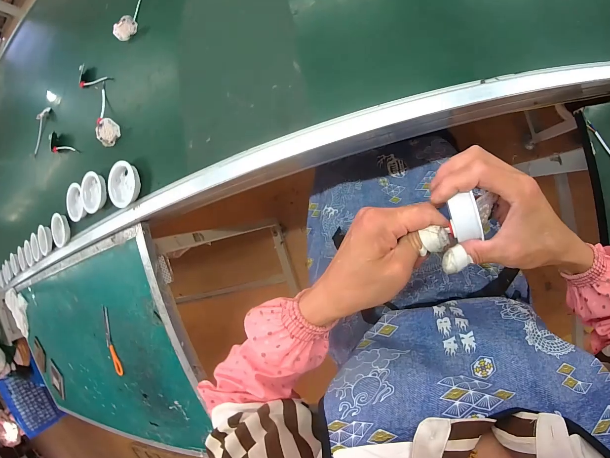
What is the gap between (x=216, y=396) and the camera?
29.7cm

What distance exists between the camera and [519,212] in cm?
19.5

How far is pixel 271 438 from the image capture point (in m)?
0.23

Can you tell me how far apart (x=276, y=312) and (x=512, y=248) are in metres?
0.22

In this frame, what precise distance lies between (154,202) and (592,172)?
25.19 inches

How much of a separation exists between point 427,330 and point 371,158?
0.38 metres

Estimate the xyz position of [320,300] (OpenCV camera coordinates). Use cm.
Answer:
(1.2, 6.0, 24.9)

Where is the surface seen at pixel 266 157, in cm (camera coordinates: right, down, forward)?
(-4.7, -8.4, 35.7)

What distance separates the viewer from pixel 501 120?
0.81m

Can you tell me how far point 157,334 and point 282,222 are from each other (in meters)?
0.72

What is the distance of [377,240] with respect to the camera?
0.745ft

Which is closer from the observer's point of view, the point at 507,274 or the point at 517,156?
the point at 507,274

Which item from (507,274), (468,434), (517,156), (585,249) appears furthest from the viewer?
(517,156)

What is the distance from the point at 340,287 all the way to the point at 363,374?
0.317 ft

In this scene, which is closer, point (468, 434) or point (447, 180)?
point (468, 434)

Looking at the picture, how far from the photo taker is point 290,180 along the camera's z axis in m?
1.14

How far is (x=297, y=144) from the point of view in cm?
33.9

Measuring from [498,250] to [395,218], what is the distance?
3.59 inches

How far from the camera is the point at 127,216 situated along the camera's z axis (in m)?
0.43

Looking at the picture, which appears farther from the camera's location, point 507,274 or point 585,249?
point 507,274

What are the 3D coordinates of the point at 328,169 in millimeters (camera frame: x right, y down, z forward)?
(45, -114, 576)

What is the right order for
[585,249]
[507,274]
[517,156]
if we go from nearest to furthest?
1. [585,249]
2. [507,274]
3. [517,156]

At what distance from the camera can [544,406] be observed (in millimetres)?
151
